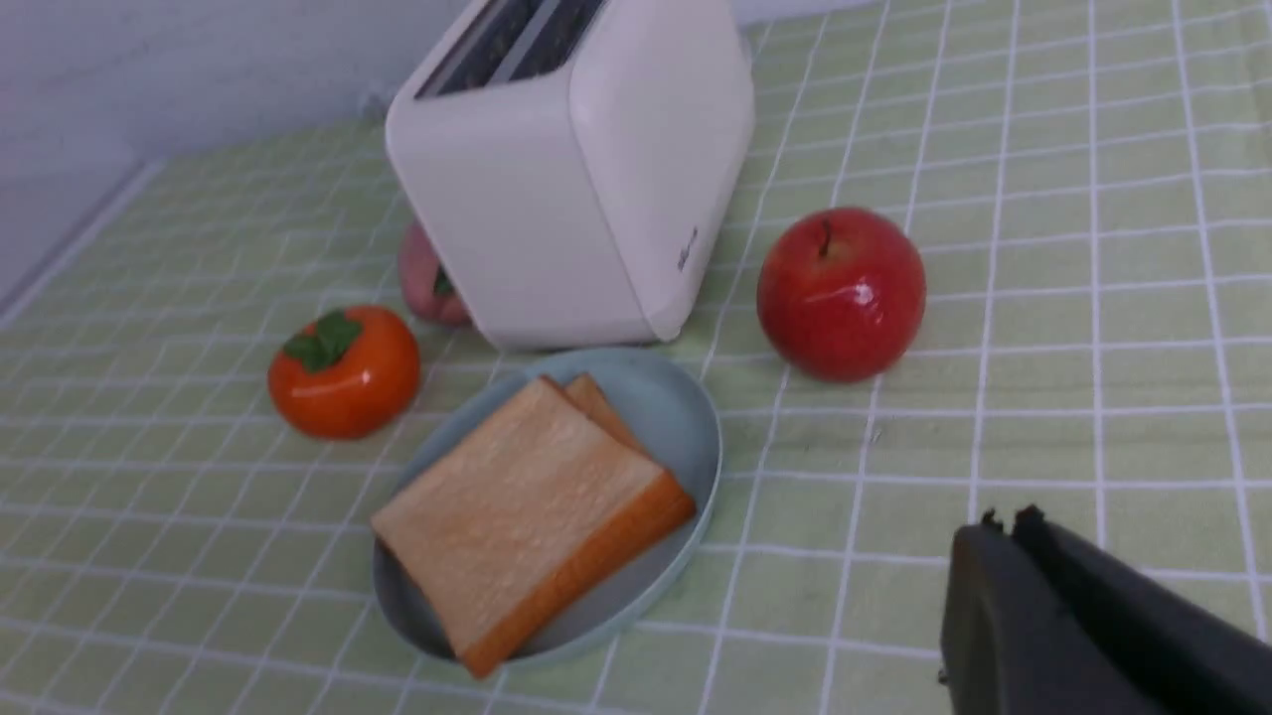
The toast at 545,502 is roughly 0.119 metres across.
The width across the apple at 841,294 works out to 0.079 metres.
